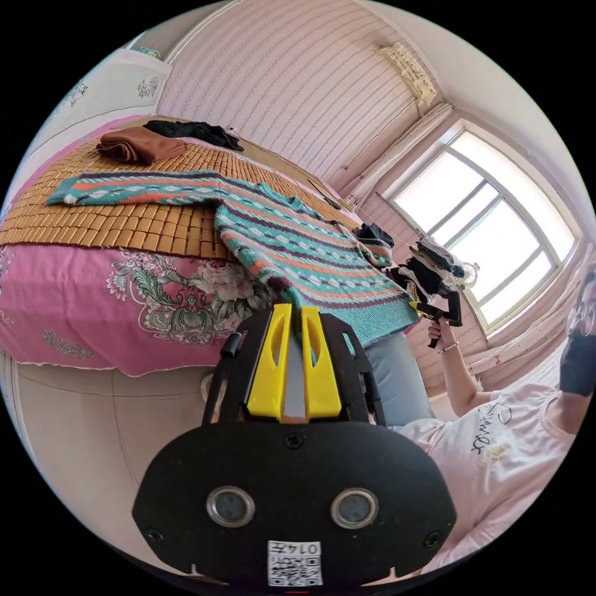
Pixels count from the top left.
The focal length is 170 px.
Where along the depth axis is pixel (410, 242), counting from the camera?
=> 1756 millimeters
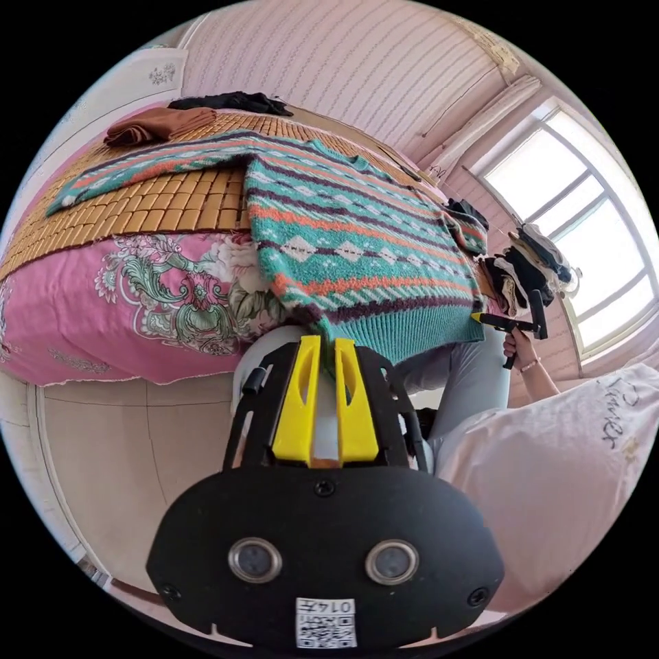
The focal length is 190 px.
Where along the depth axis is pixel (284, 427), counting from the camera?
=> 68 millimeters
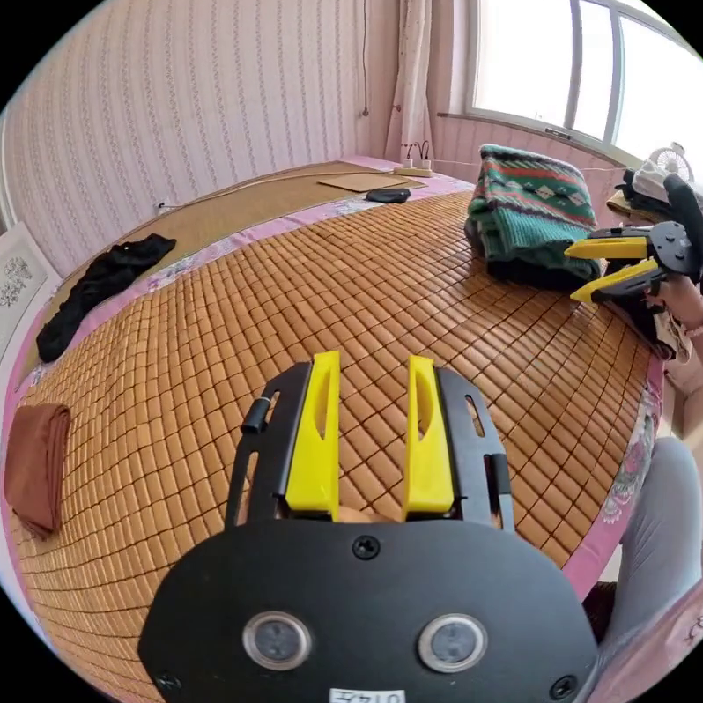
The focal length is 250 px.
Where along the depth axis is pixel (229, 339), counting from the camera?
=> 391 millimeters
